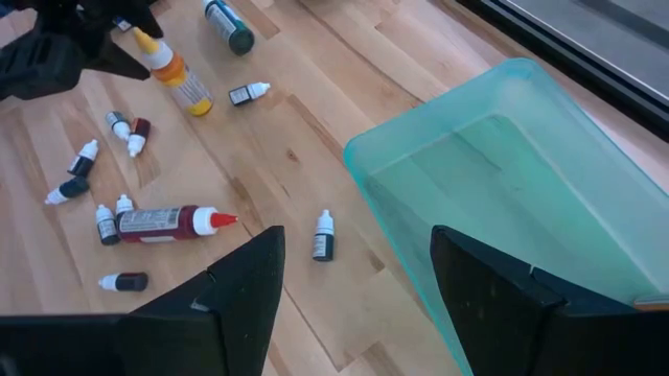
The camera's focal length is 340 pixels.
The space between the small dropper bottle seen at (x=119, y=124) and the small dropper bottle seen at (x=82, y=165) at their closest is 2.4 cm.
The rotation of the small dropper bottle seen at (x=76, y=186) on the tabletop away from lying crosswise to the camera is 30°.
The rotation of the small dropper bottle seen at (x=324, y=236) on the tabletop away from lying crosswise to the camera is 88°.
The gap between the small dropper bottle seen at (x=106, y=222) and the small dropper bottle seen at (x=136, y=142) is 6.3 cm.
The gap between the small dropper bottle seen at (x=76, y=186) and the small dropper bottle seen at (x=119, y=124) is 6.1 cm.
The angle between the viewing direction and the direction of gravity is 24°.
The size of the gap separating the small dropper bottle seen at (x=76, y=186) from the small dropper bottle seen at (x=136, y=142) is 6.0 cm.
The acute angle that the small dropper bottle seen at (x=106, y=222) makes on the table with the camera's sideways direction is 60°.
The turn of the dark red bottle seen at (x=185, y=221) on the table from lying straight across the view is 3°.
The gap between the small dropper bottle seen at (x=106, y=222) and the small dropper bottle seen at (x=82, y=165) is 5.9 cm.
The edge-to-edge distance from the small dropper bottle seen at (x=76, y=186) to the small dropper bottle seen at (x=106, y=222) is 4.2 cm.
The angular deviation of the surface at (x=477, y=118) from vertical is 90°.
